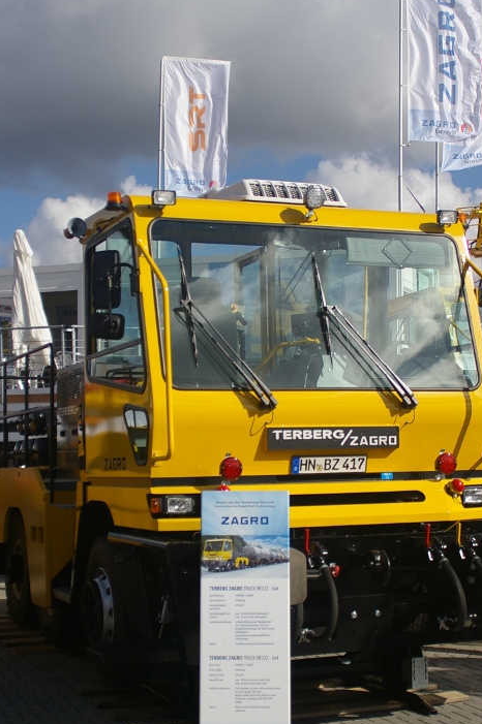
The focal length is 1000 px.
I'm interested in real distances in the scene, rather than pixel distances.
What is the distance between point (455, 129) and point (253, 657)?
13095mm

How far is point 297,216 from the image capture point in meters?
6.83

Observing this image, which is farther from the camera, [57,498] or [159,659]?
[57,498]

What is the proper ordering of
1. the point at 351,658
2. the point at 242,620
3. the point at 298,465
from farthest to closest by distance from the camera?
the point at 351,658 > the point at 298,465 > the point at 242,620

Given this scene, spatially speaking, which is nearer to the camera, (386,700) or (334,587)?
(334,587)

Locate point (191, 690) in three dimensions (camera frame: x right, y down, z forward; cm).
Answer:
(-34, 229, 685)

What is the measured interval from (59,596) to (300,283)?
3321 mm

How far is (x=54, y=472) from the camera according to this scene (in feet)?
27.7

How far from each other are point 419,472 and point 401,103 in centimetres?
1102

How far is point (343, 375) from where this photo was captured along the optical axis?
6509 mm

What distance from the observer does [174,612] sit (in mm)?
5917

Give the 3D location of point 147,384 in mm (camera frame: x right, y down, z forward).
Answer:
(-573, 140, 6109)

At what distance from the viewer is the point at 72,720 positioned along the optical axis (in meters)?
6.96

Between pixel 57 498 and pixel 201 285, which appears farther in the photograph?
pixel 57 498

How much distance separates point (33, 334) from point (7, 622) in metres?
8.52

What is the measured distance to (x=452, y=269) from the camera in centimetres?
716

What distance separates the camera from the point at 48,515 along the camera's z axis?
8.26m

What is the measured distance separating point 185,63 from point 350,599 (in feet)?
43.2

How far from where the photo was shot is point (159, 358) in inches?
242

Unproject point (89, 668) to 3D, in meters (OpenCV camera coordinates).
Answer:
(-1.34, 2.71, 8.70)

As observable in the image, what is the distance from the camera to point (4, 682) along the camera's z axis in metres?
8.23

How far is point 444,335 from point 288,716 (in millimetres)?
2939

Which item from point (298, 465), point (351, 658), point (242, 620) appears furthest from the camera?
point (351, 658)
